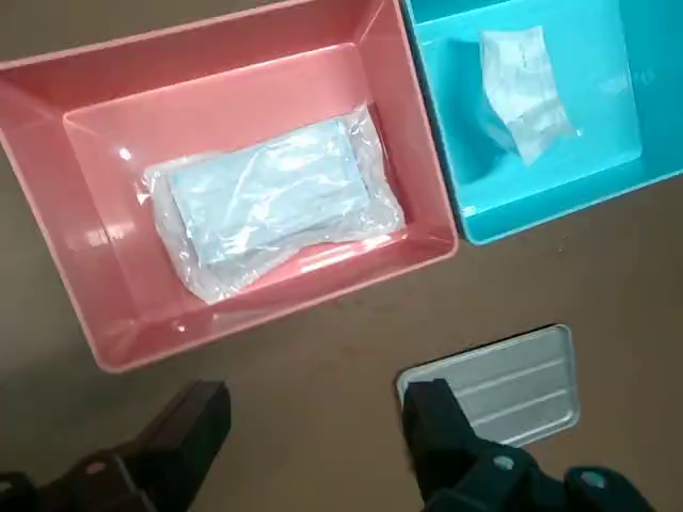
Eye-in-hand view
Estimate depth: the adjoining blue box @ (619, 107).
504 mm

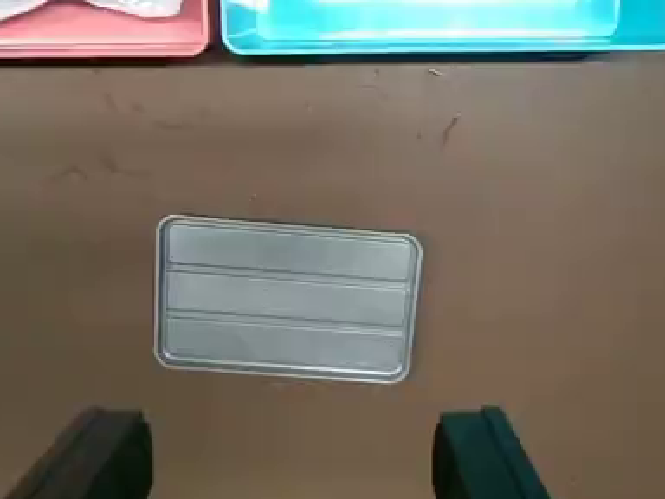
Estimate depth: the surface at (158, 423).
657 mm

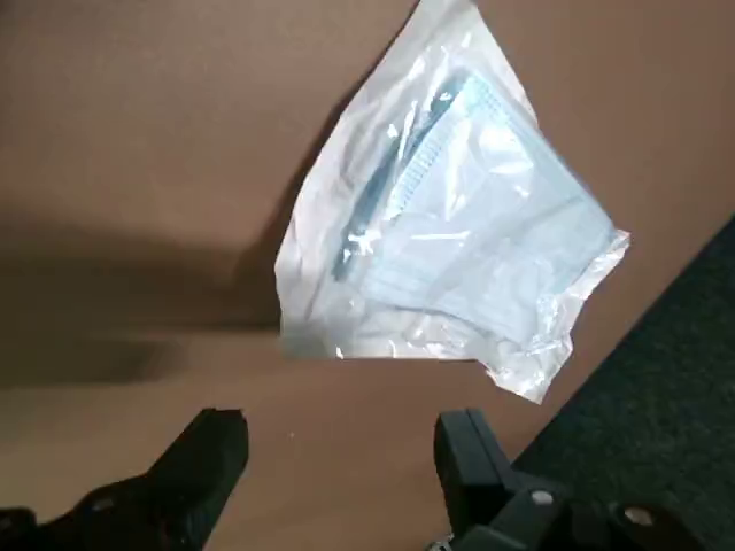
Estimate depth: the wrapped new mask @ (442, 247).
199 mm

